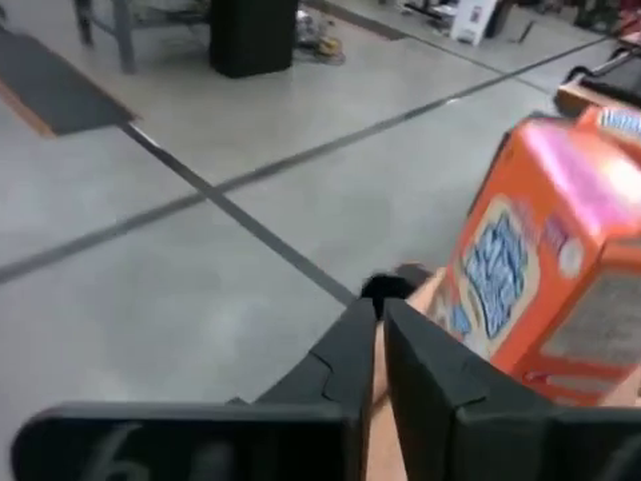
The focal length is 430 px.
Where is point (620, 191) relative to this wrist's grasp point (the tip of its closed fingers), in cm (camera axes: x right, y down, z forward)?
(7.2, -3.4, 1.3)

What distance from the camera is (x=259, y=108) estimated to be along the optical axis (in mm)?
2653

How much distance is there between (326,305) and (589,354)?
1.430 metres

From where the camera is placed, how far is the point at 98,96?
2.433 metres

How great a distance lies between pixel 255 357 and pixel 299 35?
3.007 metres

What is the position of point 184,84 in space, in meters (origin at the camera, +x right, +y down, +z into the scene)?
(-0.846, -0.975, 2.754)

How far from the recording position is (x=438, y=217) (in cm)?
207.8

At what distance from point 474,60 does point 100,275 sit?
3.917 m

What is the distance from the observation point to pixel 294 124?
255.4 cm

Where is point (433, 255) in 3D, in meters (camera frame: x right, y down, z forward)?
(0.491, 0.066, 1.855)

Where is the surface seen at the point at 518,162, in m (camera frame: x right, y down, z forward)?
(0.072, -0.028, 0.152)

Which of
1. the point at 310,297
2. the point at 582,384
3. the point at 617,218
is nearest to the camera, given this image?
the point at 617,218

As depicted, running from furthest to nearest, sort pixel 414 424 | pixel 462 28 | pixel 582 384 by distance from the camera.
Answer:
pixel 462 28 > pixel 582 384 > pixel 414 424

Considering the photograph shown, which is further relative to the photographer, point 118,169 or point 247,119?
point 247,119

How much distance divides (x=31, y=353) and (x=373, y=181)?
1.587 metres

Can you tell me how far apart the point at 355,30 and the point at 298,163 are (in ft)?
8.972

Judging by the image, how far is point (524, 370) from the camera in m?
0.137

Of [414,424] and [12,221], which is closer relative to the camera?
[414,424]

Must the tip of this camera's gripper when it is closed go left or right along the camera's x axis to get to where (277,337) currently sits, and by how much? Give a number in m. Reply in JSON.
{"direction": "left", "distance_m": 0.155}

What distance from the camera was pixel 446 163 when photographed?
8.123 ft

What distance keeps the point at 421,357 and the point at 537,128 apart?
0.391ft

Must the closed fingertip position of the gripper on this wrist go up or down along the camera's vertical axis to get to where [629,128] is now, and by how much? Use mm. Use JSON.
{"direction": "up", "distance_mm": 65}

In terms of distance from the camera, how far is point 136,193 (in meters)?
1.864

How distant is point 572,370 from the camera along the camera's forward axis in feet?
0.443

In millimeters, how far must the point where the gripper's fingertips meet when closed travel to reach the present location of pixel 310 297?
1464

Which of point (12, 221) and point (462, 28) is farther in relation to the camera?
point (462, 28)

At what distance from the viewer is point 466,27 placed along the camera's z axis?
4442 millimetres
